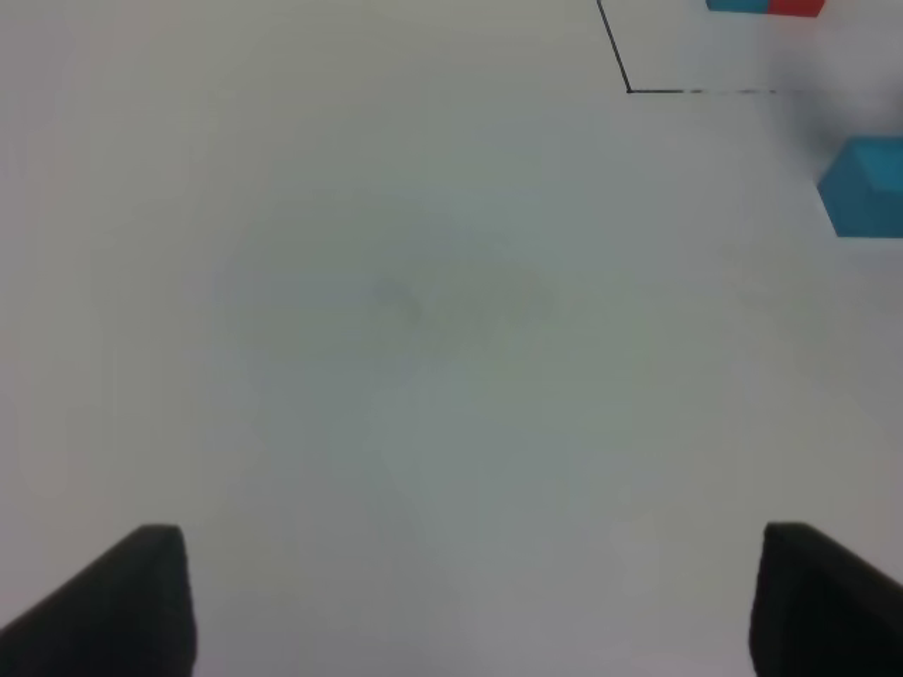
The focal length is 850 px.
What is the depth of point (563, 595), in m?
0.337
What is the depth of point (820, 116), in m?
0.533
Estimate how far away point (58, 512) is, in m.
0.336
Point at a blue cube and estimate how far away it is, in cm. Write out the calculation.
Location: (861, 189)
Opposite edges: (860, 137), (860, 237)
Apparent size = 237 - 137 = 100 px
Real size ≈ 5.3 cm
Distance from the camera = focal length * real size / apparent size = 850 * 5.3 / 100 = 45.0 cm
